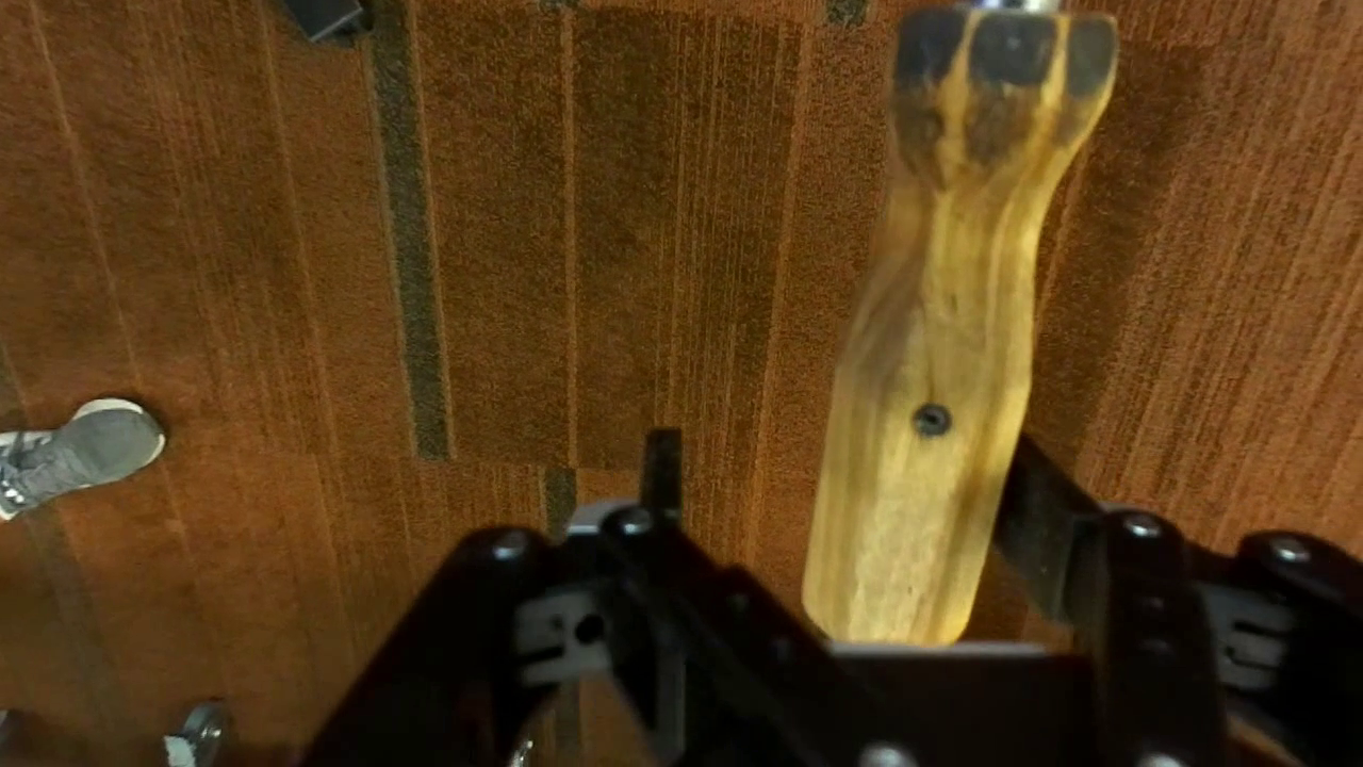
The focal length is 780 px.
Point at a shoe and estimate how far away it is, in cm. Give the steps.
Pixel: (101, 447)
Endpoints: (63, 424), (87, 488)
Apparent size = sqrt((87 - 63)^2 + (488 - 424)^2) = 68 px
True size: about 9.6 cm
Depth = focal length * true size / apparent size = 780 * 9.6 / 68 = 110.1 cm
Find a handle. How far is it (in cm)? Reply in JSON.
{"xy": [920, 426], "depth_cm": 13.6}
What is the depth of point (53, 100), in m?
0.927
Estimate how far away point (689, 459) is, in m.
1.151
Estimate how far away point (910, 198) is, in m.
0.135
